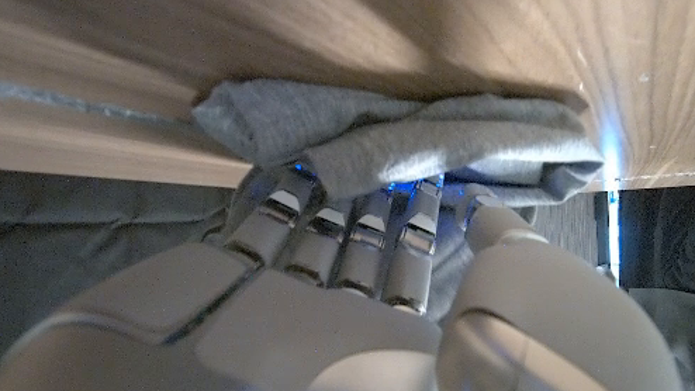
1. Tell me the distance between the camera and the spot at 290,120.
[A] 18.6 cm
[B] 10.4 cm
[B]
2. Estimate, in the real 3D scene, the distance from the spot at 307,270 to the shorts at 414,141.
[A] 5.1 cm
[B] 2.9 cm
[A]
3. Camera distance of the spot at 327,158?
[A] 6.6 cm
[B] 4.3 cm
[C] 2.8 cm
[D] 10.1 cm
[D]
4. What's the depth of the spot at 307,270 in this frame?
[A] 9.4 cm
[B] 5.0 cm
[A]
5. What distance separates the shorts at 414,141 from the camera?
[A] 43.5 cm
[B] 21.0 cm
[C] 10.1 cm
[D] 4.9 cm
[C]
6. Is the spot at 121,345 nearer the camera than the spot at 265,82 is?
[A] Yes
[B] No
[A]
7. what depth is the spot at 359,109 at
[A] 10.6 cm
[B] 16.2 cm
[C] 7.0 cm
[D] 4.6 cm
[A]
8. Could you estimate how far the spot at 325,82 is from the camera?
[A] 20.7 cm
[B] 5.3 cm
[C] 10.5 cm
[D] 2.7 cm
[C]
